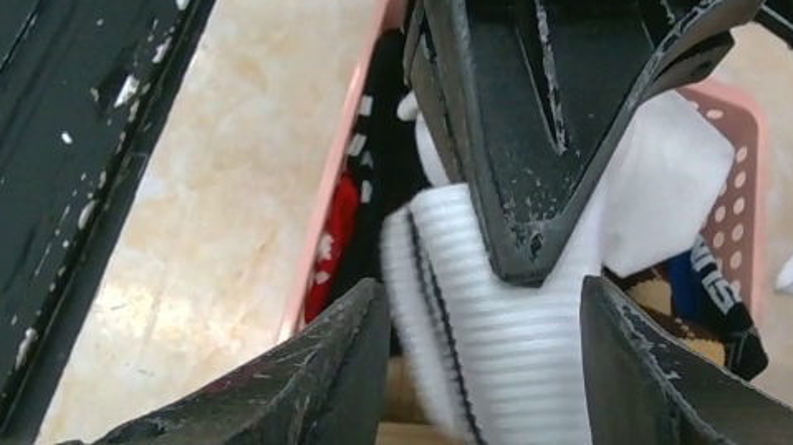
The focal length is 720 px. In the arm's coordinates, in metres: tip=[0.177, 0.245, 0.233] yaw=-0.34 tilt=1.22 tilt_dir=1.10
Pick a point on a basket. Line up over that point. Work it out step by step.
Basket: at (720, 101)
Going straight down, the gripper lands at: (462, 309)
Offset right in the image ≈ 0.175 m
Offset up in the image ≈ 0.139 m
Image right, in the arm's axes = (cos(yaw), sin(yaw)) = (cos(-0.34), sin(-0.34)) = (0.943, -0.333)
Image up, in the arm's axes = (-sin(yaw), cos(yaw)) = (0.333, 0.943)
Move = offset right × image right + offset up × image up = 0.175 × (0.943, -0.333) + 0.139 × (0.333, 0.943) = (0.211, 0.073) m
New position = tip + move = (0.177, 0.245) + (0.211, 0.073) = (0.388, 0.318) m
Distance to move = √(0.211² + 0.073²) = 0.223 m
Lined up before moving (within 0.02 m)? 0.223 ≥ 0.02, so no
